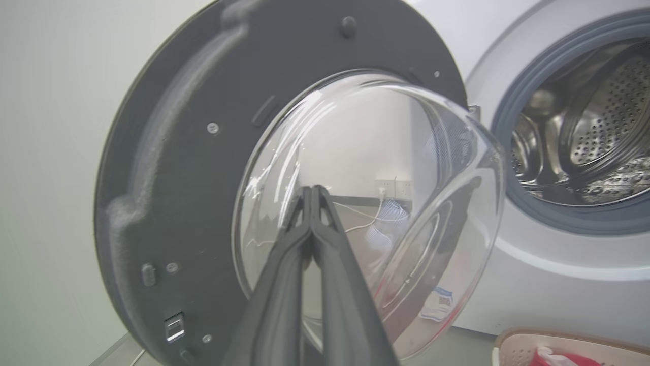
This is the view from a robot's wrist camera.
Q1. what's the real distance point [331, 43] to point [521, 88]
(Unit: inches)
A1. 13.8 inches

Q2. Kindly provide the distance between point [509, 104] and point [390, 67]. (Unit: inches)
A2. 10.8 inches

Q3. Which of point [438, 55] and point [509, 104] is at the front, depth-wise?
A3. Point [438, 55]

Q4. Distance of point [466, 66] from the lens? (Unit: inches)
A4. 15.1 inches

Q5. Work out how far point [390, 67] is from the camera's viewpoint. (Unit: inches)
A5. 10.1 inches

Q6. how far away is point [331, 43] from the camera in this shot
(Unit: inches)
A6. 8.4 inches

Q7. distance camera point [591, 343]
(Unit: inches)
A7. 15.9 inches

